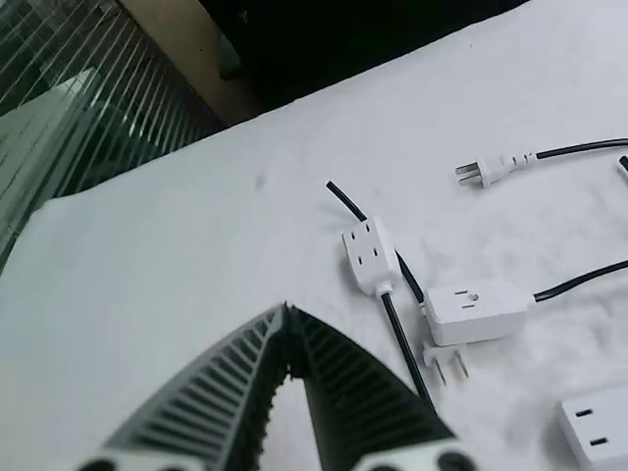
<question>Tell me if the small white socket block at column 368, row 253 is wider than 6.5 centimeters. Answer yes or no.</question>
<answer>No</answer>
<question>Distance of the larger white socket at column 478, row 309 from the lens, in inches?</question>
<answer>9.4 inches, roughly.</answer>
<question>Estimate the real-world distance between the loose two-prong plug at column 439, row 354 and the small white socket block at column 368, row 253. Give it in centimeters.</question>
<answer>My estimate is 7.9 centimeters.</answer>
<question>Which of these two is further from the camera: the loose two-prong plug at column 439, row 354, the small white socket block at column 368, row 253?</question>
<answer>I think the small white socket block.</answer>
